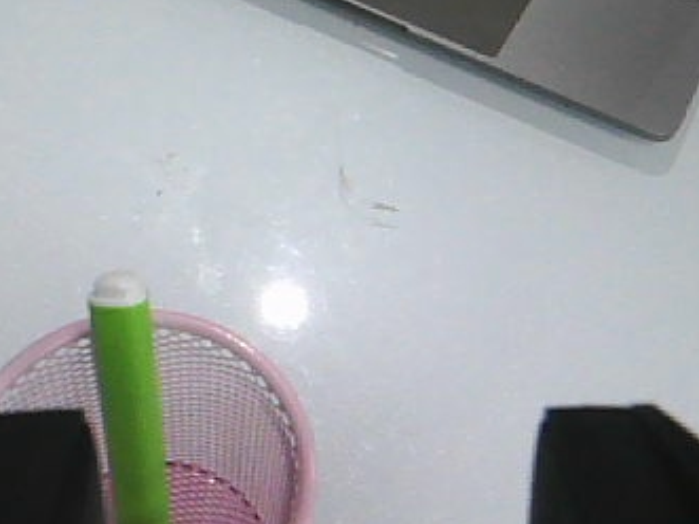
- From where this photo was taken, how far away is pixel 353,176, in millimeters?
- 435 mm.
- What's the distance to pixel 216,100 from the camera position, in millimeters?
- 449 mm.
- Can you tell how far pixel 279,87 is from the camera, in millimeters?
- 457 mm.
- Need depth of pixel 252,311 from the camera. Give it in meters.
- 0.395 m.
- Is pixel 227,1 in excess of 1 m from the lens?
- No.
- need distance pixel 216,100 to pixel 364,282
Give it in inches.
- 4.3 in.
